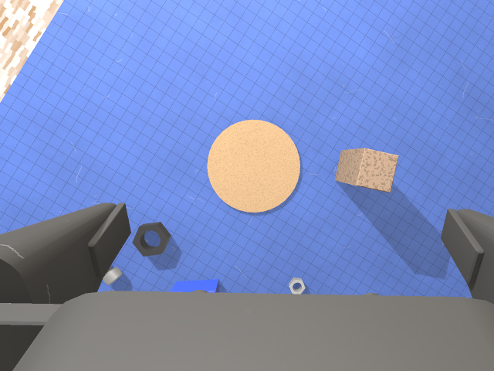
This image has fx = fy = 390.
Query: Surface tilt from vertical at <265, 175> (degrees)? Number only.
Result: 90
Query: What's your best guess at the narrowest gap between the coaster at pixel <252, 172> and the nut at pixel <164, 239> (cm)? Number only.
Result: 7
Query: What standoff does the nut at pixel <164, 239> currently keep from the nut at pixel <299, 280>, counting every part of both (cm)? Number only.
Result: 14
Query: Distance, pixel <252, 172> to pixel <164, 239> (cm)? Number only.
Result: 12
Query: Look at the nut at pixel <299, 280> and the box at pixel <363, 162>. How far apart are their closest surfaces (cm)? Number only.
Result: 12
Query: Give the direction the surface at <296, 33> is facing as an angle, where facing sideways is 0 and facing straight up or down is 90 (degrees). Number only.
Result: 90
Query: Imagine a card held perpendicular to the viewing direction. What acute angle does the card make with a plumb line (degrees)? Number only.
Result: 86
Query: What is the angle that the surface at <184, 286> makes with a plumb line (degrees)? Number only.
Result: 0
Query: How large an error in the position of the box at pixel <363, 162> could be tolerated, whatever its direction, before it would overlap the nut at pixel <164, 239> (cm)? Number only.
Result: 19
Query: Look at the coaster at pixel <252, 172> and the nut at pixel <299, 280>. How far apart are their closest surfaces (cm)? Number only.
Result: 8
